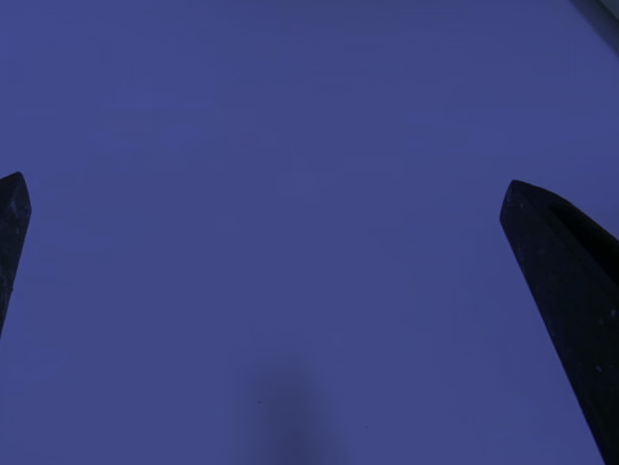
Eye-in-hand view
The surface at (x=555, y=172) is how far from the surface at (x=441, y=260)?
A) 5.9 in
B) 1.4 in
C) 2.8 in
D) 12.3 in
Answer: C) 2.8 in
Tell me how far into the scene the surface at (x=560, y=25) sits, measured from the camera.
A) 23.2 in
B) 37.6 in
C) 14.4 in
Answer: C) 14.4 in
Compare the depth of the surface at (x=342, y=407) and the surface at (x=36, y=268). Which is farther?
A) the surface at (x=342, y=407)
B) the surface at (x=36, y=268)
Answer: B) the surface at (x=36, y=268)
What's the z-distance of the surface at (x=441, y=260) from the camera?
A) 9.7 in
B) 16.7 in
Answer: A) 9.7 in
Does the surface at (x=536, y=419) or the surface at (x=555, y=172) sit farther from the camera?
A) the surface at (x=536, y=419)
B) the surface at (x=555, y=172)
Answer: B) the surface at (x=555, y=172)
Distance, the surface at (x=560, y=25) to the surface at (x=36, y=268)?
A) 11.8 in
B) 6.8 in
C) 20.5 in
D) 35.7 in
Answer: A) 11.8 in
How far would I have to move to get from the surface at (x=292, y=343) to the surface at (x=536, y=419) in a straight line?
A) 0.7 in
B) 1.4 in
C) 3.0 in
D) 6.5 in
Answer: C) 3.0 in
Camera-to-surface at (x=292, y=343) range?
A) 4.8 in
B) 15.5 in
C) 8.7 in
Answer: C) 8.7 in
